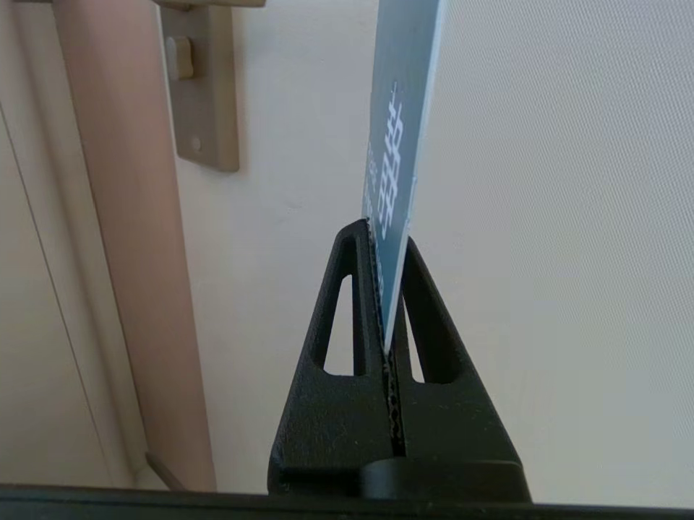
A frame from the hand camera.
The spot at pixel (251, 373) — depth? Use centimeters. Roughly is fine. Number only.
54
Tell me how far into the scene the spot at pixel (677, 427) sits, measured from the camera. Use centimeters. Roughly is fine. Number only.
25
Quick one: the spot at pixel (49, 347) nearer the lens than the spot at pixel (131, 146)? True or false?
False.
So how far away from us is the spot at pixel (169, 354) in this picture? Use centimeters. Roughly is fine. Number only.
78
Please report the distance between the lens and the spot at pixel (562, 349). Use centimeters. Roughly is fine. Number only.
28
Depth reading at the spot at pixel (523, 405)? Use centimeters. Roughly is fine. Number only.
31
